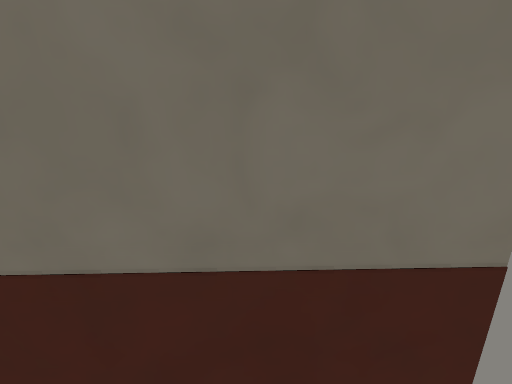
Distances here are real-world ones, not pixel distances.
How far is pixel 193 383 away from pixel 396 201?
0.749m

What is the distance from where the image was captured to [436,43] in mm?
593

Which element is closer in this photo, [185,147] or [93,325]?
[185,147]

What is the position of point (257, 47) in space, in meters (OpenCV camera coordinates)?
(0.003, -0.273, 0.596)

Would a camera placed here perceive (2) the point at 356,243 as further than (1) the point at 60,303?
No

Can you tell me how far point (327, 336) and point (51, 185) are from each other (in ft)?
2.524

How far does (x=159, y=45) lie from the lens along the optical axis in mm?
596

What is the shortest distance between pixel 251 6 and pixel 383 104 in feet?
1.032

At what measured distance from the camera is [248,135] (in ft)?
2.150

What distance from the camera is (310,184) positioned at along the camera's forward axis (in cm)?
69.3

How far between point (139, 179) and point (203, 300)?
13.56 inches

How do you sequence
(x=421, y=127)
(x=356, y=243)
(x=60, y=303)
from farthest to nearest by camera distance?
1. (x=60, y=303)
2. (x=356, y=243)
3. (x=421, y=127)

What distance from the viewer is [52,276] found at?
2.550ft

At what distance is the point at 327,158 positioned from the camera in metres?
0.672

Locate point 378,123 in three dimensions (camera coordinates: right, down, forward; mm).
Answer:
(250, -140, 646)

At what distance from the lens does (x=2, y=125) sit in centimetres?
65.0

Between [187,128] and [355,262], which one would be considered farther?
[355,262]

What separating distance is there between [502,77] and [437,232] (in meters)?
0.343

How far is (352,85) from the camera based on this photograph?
0.620 m

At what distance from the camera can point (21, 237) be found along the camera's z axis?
2.436 feet

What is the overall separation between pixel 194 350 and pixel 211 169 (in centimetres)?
51.8

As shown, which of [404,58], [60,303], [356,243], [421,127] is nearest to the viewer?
[404,58]

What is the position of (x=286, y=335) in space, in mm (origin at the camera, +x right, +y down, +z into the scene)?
(81, 382, 841)
